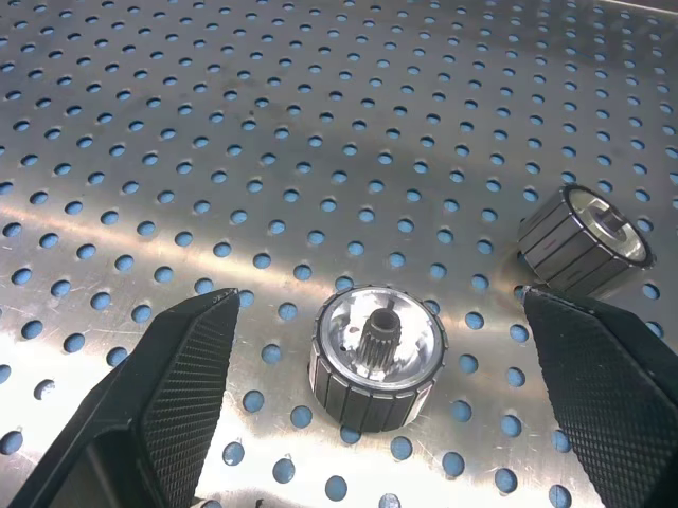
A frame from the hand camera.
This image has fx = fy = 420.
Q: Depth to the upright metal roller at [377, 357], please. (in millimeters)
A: I'd estimate 116 mm.
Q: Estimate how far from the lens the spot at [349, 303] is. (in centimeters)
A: That's 12.9 cm.
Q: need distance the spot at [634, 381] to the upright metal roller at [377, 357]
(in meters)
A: Roughly 0.062 m in a straight line.
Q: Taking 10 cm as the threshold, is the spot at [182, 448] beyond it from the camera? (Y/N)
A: N.
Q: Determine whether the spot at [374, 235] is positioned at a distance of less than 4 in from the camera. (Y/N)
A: N.
